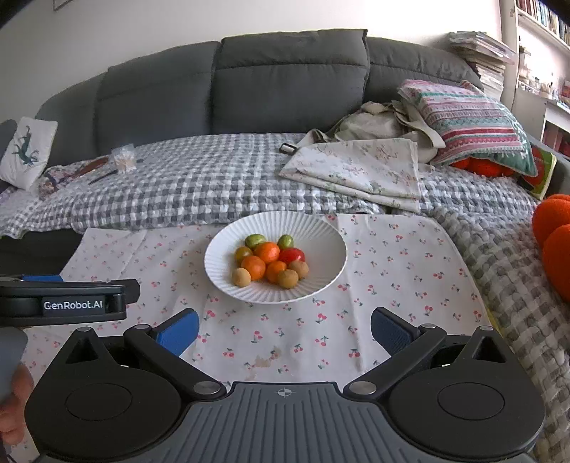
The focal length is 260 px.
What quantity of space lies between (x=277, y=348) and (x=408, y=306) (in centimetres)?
19.1

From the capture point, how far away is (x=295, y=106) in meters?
0.849

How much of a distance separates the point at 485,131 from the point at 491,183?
0.467 feet

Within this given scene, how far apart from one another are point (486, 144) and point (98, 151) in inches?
57.22

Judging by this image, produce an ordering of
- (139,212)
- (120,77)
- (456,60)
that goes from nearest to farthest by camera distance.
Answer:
(139,212) < (456,60) < (120,77)

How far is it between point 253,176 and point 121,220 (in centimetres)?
32.2

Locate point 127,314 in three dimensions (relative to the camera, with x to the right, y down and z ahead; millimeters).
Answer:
(-247, 107, 354)

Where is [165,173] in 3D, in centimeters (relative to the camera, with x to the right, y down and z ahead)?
(-29.7, -17.8, 59.2)

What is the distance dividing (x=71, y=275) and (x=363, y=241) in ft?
1.944

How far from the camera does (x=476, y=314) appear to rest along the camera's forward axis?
0.968 ft

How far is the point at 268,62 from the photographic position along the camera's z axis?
0.824 metres

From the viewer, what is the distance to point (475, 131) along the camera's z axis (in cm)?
50.3

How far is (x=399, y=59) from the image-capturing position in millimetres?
784

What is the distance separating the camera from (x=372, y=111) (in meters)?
0.747

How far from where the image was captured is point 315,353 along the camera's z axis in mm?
300

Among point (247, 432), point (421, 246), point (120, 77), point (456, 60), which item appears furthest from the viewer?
point (120, 77)

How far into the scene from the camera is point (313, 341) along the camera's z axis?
0.316m

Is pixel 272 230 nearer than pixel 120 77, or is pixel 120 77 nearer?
pixel 272 230

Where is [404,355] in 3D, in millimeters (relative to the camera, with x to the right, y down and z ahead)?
(35, 32, 68)

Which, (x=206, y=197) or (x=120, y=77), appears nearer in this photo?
(x=206, y=197)

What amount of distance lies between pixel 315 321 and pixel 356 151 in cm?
46.7

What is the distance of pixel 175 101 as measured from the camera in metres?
0.877

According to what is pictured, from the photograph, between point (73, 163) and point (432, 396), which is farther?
point (73, 163)
